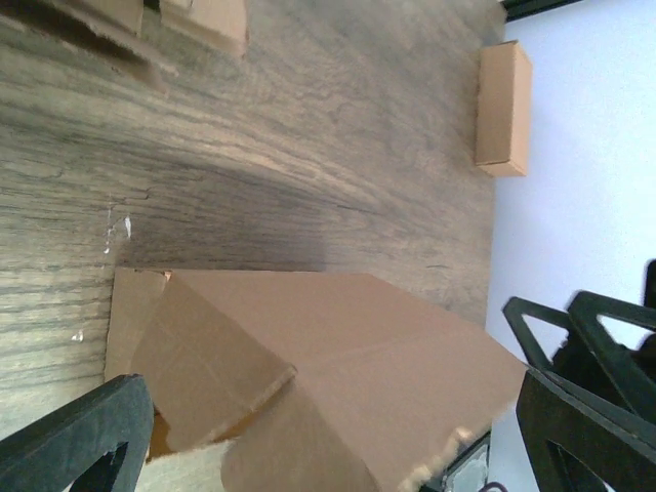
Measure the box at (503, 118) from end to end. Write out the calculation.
Physical span ≈ 19.8 cm
Opposite edges: (501, 176), (506, 42)
Apparent span = sqrt((506 - 501)^2 + (176 - 42)^2) = 134 px
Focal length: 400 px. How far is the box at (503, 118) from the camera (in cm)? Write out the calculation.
Depth = focal length * physical span / apparent span = 400 * 19.8 / 134 = 59.1 cm
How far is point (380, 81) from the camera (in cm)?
41.4
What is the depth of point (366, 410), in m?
0.136
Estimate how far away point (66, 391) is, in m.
0.206
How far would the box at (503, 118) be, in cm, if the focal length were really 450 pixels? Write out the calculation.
Depth = focal length * physical span / apparent span = 450 * 19.8 / 134 = 66.5 cm
